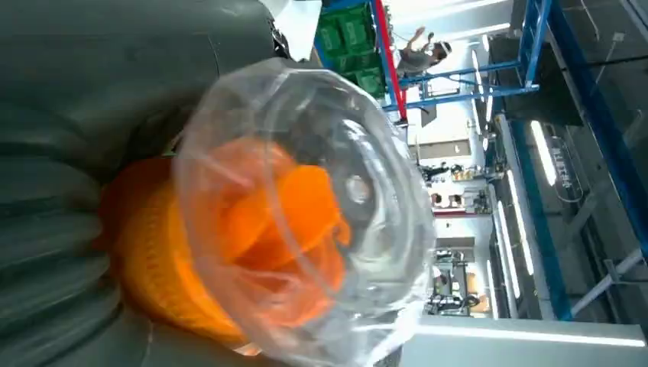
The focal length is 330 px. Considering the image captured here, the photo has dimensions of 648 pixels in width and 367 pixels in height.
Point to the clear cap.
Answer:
[306, 207]

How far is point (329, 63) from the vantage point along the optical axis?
2758 millimetres
